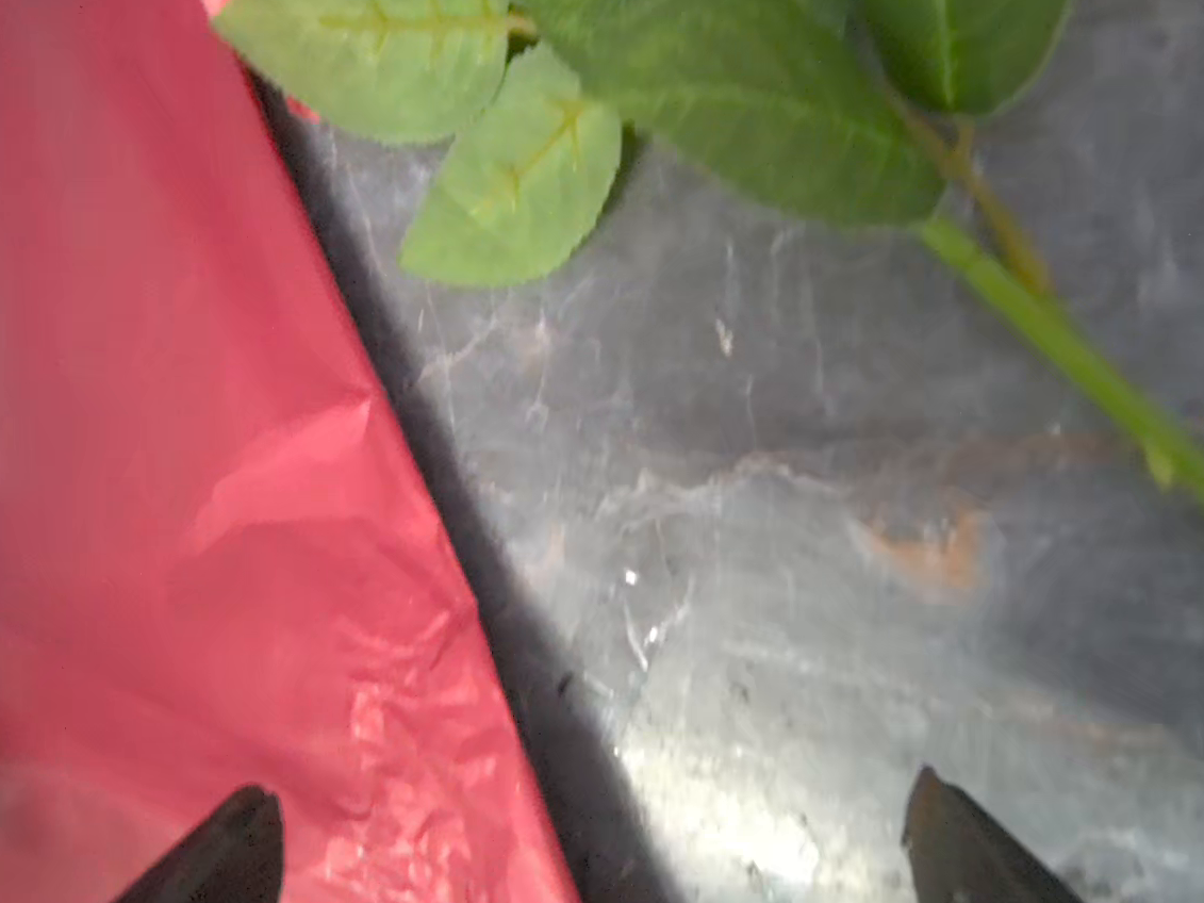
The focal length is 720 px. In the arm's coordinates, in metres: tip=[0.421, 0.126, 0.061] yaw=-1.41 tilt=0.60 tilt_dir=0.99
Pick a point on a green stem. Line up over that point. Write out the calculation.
Green stem: at (1034, 315)
Spot straight below the gripper: (699, 679)
Error right in the image ≈ 0.052 m
Error up in the image ≈ 0.064 m
Image right, in the arm's axes = (cos(yaw), sin(yaw)) = (cos(-1.41), sin(-1.41)) = (0.160, -0.987)
Image up, in the arm's axes = (-sin(yaw), cos(yaw)) = (0.987, 0.160)
Move = error right * image right + error up * image up = 0.052 * (0.160, -0.987) + 0.064 * (0.987, 0.160) = (0.071, -0.041) m
Target = tip + move = (0.421, 0.126) + (0.071, -0.041) = (0.492, 0.085) m
Length of the move = sqrt(0.071^2 + (-0.041)^2) = 0.082 m
Lined up before moving (within 0.02 m)? 0.082 >= 0.02, so no
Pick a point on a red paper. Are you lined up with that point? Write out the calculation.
Red paper: at (147, 586)
Spot straight below the gripper: (699, 679)
Error right in the image ≈ -0.161 m
Error up in the image ≈ -0.002 m
Image right, in the arm's axes = (cos(yaw), sin(yaw)) = (cos(-1.41), sin(-1.41)) = (0.160, -0.987)
Image up, in the arm's axes = (-sin(yaw), cos(yaw)) = (0.987, 0.160)
Move = error right * image right + error up * image up = -0.161 * (0.160, -0.987) + (-0.002) * (0.987, 0.160) = (-0.028, 0.159) m
Target = tip + move = (0.421, 0.126) + (-0.028, 0.159) = (0.393, 0.285) m
Length of the move = sqrt((-0.028)^2 + 0.159^2) = 0.161 m
Lined up (within 0.02 m)? 0.161 >= 0.02, so no
